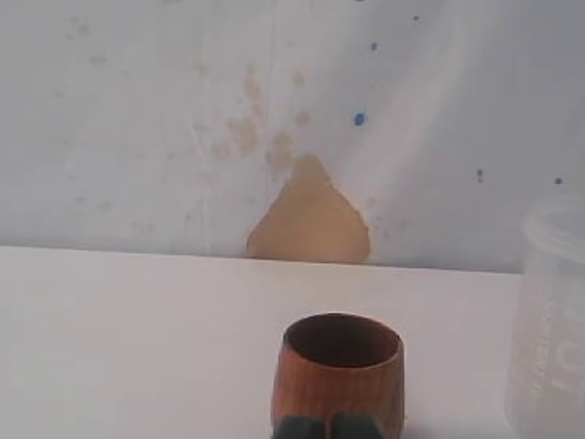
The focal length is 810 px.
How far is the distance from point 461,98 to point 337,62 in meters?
0.113

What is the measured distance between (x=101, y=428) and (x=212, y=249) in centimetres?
29.4

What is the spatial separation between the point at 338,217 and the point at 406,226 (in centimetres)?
6.3

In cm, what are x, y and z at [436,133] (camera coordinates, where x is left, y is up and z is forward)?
(-12.7, 7.6, 71.9)

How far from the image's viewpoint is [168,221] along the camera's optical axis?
29.62 inches

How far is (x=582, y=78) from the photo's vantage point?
700 millimetres

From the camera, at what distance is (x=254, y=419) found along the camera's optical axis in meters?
0.506

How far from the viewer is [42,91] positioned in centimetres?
71.2

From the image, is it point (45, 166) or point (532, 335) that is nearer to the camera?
point (532, 335)

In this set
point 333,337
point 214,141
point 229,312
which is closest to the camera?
point 333,337

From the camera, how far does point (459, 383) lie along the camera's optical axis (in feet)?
1.846

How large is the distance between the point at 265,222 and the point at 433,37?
0.221 meters

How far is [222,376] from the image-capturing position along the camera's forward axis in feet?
1.813

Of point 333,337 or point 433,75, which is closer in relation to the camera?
point 333,337

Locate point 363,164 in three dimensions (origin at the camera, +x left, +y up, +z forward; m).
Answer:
(-0.064, 0.049, 0.730)

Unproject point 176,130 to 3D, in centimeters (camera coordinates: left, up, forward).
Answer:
(10.2, 7.8, 72.2)

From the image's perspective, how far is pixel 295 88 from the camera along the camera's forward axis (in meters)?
0.707

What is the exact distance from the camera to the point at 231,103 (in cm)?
71.3

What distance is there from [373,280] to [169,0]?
29.6 cm

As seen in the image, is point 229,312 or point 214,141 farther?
point 214,141

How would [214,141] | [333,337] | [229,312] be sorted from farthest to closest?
1. [214,141]
2. [229,312]
3. [333,337]

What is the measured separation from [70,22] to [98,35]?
0.080 ft

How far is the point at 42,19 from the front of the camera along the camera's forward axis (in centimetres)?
69.1
